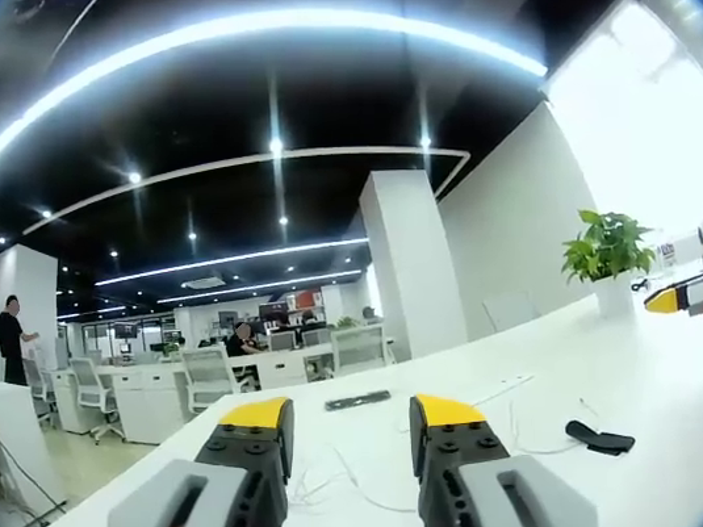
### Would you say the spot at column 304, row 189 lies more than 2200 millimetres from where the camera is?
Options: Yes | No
Yes

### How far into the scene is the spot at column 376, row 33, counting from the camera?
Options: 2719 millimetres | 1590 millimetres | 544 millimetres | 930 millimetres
1590 millimetres

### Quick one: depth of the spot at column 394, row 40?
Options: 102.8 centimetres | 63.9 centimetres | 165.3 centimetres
165.3 centimetres

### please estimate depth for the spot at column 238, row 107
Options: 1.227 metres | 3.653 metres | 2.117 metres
2.117 metres

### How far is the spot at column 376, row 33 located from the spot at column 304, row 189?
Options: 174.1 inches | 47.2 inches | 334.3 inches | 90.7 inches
90.7 inches

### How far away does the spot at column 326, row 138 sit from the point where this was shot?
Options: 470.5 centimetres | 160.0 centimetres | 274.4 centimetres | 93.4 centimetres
274.4 centimetres

